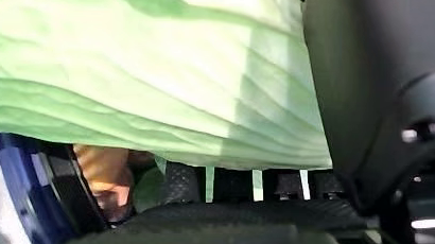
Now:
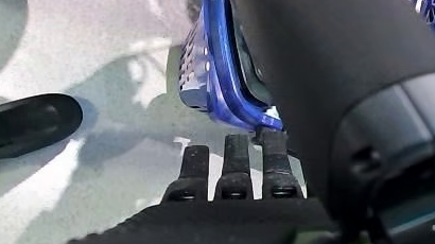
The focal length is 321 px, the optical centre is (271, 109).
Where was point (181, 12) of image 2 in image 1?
hidden
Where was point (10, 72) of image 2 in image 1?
out of view
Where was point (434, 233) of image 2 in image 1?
on the gripper
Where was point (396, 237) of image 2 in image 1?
on the gripper
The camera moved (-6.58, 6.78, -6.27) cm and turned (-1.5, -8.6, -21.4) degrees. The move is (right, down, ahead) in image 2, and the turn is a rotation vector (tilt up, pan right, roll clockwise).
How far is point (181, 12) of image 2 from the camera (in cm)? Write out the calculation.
In image 1: hidden, so can't triangulate
Depth by eye ≈ 54.9 cm
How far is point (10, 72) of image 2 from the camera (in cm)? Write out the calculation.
In image 1: out of view, so can't triangulate
Depth by eye ≈ 42.6 cm
